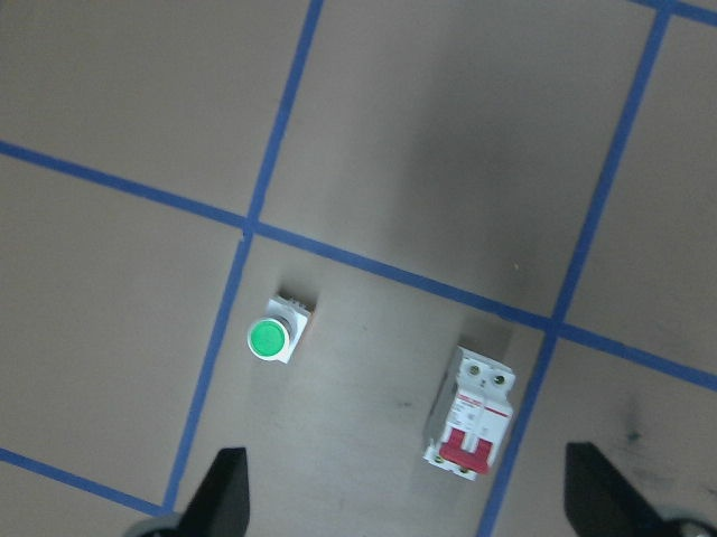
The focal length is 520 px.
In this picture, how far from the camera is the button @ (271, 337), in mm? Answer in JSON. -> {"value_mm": 334}
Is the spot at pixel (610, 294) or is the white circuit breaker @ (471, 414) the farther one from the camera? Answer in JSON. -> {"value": "spot at pixel (610, 294)"}
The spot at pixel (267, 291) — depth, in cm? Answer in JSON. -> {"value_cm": 39.5}
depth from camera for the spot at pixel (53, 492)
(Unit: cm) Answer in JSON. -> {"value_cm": 41.7}
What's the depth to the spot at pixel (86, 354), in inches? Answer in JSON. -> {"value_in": 16.1}
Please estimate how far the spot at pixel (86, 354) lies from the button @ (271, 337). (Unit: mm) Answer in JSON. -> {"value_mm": 178}
